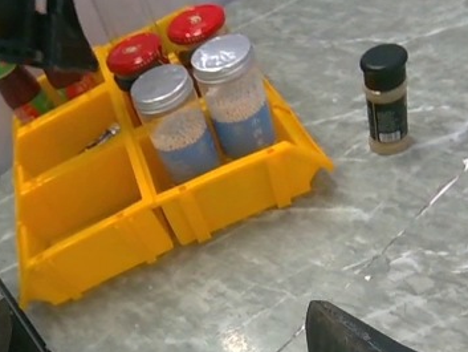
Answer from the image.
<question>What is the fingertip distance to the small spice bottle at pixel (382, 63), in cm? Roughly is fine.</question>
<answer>41 cm</answer>
